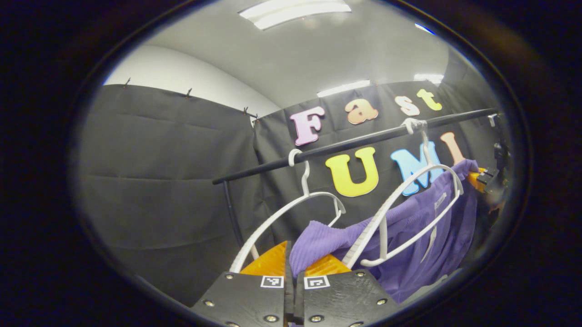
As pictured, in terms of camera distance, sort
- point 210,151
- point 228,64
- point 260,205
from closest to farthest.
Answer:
point 210,151 < point 260,205 < point 228,64

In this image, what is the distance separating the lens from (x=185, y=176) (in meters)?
0.664

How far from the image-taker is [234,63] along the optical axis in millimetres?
1485

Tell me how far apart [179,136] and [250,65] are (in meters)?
1.763

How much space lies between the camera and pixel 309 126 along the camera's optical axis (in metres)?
1.047

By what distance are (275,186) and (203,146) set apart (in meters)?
0.589

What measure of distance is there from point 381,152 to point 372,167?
0.399 feet

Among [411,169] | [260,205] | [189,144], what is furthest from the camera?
[260,205]

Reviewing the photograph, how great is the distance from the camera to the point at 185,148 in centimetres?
71.0

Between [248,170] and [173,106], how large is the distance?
3.054ft

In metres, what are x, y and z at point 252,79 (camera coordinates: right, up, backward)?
(-0.624, 1.607, -1.961)

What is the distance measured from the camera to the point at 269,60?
160.2 centimetres

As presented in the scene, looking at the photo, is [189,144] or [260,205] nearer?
[189,144]

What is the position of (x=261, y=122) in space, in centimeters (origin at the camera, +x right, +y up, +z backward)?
(-27.1, 45.2, -127.9)

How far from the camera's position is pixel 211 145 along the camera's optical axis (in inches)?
34.53

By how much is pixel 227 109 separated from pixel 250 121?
0.886 ft

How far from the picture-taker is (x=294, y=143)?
1065 mm

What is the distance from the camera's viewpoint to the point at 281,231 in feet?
2.993

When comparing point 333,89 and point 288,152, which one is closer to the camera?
point 288,152

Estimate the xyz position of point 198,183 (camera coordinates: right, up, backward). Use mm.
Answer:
(-531, -122, -716)

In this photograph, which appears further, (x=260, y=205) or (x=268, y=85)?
(x=268, y=85)

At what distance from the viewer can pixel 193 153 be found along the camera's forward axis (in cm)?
74.9

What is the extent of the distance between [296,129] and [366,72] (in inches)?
88.12
